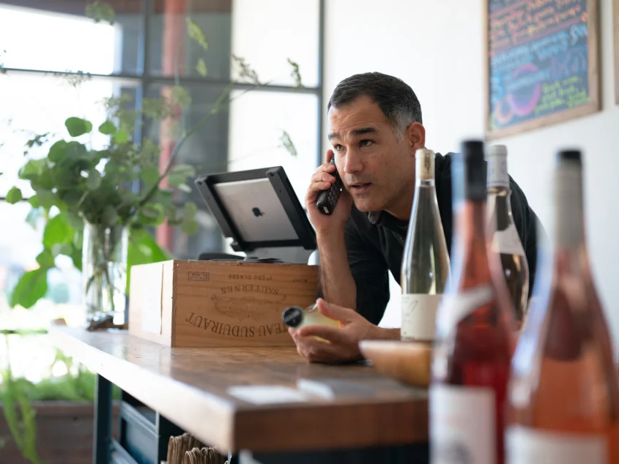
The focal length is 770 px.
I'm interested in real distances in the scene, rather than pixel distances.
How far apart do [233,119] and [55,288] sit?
139 cm

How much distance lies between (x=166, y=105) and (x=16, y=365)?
1.62 m

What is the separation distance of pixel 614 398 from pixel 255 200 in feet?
4.40

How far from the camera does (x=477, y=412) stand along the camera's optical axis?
0.53m

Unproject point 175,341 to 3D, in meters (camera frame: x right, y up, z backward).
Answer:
(-0.25, -0.20, -1.41)

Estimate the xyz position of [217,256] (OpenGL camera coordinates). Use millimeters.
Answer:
(-219, -59, -1841)

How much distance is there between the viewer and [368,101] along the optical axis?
1749 mm

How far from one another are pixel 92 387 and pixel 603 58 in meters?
2.36

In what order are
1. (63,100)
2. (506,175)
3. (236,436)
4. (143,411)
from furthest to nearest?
(63,100), (143,411), (506,175), (236,436)

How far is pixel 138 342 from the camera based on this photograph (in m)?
1.55

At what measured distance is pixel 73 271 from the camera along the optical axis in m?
3.87

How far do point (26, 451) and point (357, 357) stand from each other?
2446 millimetres

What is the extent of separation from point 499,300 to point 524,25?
95.5 inches

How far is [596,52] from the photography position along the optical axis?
2.40 m

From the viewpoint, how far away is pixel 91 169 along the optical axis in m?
2.31

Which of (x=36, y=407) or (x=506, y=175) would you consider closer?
(x=506, y=175)

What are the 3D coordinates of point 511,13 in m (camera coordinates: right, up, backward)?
(0.75, 0.81, -2.86)

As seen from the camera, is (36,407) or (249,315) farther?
(36,407)

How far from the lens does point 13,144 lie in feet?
12.6

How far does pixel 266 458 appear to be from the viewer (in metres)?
0.82

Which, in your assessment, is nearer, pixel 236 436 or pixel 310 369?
pixel 236 436

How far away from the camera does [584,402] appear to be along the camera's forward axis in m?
0.50

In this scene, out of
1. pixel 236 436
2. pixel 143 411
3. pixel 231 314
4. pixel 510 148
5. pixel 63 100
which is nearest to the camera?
pixel 236 436
